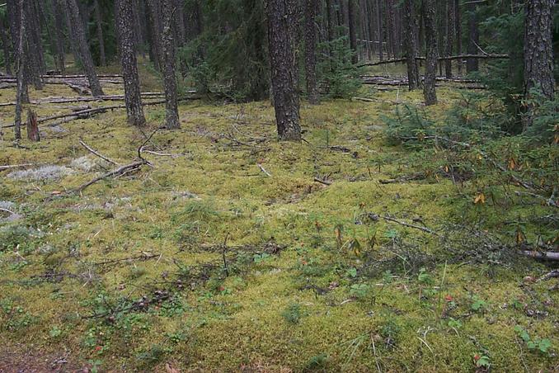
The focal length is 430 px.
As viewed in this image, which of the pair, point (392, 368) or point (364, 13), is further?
point (364, 13)

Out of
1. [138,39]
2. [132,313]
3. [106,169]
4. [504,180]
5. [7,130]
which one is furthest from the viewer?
[138,39]

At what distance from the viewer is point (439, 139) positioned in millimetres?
5383

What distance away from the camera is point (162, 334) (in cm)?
318

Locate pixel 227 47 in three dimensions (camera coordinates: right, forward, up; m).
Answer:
(-1.83, 14.88, 4.84)

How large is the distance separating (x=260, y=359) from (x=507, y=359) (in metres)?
1.58

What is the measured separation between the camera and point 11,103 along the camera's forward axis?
1581 cm

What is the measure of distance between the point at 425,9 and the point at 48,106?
13764mm

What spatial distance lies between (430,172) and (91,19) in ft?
118

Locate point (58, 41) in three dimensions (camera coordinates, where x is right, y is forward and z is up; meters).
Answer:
(-16.50, 31.81, 10.79)

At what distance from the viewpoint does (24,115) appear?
1395cm

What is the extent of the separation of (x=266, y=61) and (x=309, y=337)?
13.1 meters

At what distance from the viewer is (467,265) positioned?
3.65 meters

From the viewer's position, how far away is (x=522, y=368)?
262cm

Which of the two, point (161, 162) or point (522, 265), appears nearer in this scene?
point (522, 265)

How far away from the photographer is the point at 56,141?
10172 millimetres

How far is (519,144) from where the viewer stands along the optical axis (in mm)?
4250

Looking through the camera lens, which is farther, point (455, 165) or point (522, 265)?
point (455, 165)

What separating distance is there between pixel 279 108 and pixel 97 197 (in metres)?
4.13

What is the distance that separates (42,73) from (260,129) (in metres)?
21.6

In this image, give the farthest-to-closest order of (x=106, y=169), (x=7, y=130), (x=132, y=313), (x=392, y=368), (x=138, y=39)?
(x=138, y=39) > (x=7, y=130) > (x=106, y=169) > (x=132, y=313) > (x=392, y=368)

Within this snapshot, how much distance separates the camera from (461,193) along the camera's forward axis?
494cm

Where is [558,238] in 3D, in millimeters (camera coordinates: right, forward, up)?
(2321, 3549, -428)
